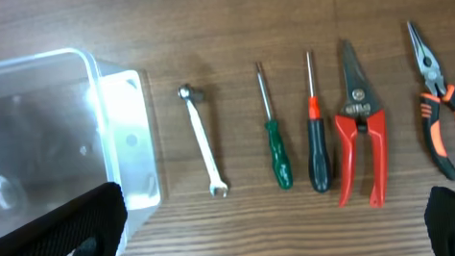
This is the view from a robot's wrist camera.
**Question:** Camera view: the wrench @ column 203, row 140 left or right of the gripper?
**Answer:** Left.

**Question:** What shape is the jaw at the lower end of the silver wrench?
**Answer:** It is an open, U-shaped jaw.

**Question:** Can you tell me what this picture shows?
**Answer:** It shows a row of hand tools, including a wrench, two screwdrivers, a red-handled cutter and pliers, laid out on a wooden surface beside a clear plastic container, with black gripper fingers at the lower corners.

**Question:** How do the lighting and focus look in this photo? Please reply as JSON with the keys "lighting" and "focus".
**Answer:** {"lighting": "fairly even, with some glare on the clear plastic", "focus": "slightly soft, but the objects are recognizable"}

